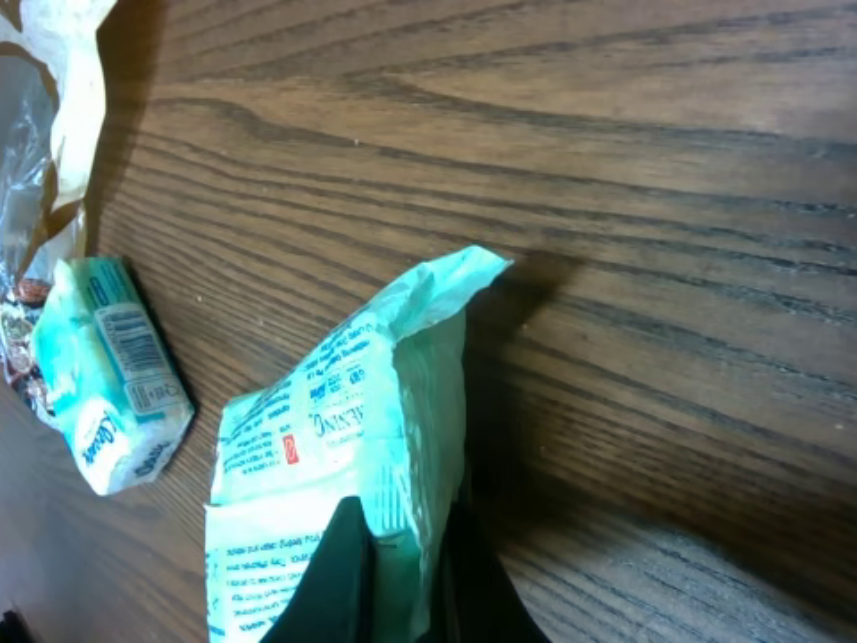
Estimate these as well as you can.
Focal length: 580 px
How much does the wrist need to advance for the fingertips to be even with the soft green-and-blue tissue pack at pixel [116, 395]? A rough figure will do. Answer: 9 cm
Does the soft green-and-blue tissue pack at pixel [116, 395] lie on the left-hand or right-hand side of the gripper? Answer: left
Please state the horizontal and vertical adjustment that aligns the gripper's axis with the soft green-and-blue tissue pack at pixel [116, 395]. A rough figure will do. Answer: left by 10 cm and down by 3 cm
